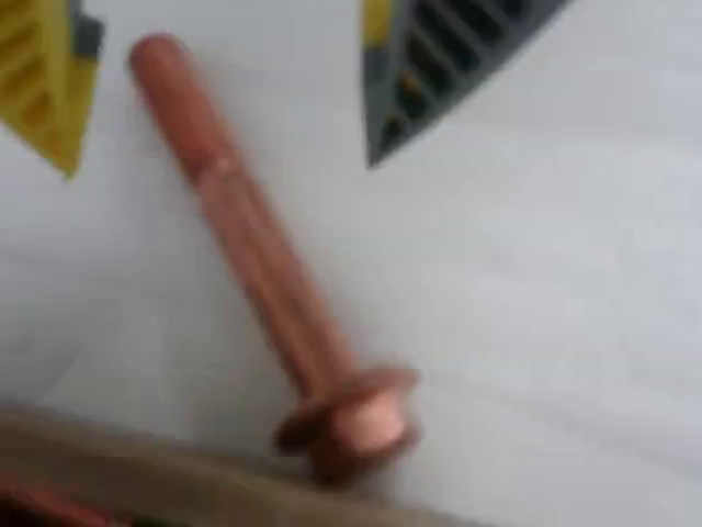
The camera sees pixel (657, 125) at a depth of 159 millimetres.
Pixel (127, 415) appears at a camera distance of 163 millimetres.
The range from the camera to pixel (640, 90) is 157 millimetres.
Pixel (534, 51) is at a depth of 155 millimetres.
The distance of pixel (657, 125) from pixel (640, 90) is about 13 millimetres.
